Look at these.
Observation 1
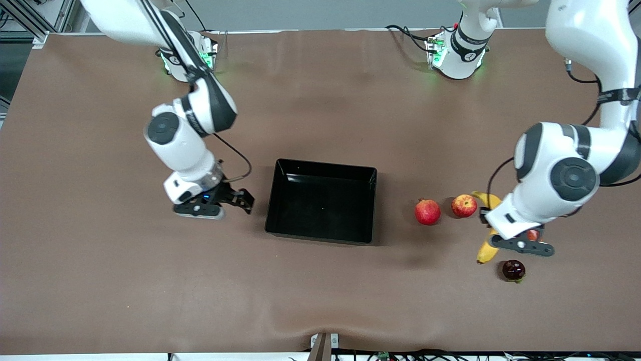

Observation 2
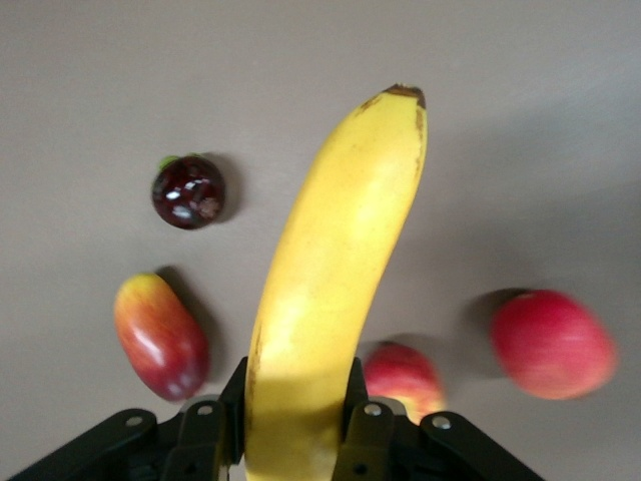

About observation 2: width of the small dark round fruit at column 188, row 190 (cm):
6
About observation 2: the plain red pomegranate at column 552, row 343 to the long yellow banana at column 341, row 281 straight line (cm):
21
